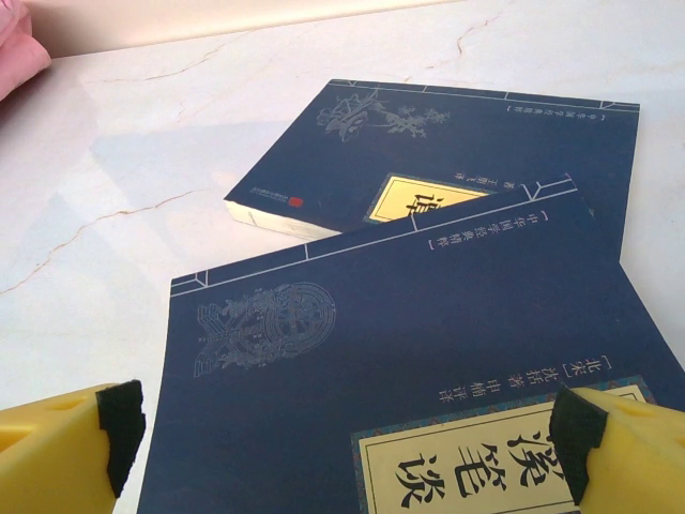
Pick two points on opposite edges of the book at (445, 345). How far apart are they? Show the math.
Physical size ≈ 19.0 cm
Opposite edges: (167, 345), (667, 345)
Size in the image = 667 − 167 = 500 px
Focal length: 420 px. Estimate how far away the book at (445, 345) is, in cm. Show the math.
Distance = focal length × physical size ÷ size in the image = 420 × 19.0 ÷ 500 = 16.0 cm
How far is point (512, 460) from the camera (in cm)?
13.1
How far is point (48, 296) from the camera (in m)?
0.226
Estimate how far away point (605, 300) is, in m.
0.153
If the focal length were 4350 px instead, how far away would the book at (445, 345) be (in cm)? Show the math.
Distance = focal length × physical size ÷ size in the image = 4350 × 19.0 ÷ 500 = 165.3 cm
